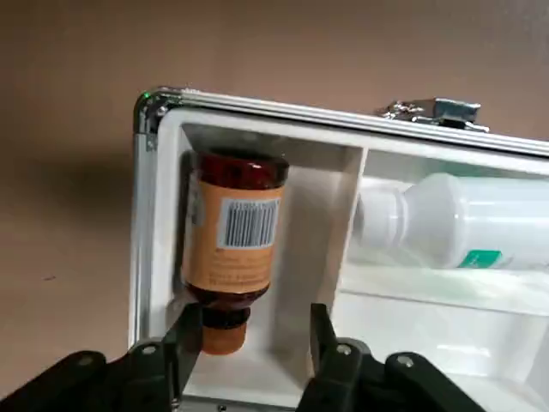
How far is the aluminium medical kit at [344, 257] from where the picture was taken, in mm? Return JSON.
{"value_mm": 151}

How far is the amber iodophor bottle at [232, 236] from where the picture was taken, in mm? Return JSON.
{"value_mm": 138}

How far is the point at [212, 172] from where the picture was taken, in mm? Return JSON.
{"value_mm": 132}

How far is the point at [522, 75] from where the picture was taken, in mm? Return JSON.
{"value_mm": 237}

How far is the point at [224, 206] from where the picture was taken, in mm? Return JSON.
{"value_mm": 134}

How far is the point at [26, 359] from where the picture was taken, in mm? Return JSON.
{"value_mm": 297}

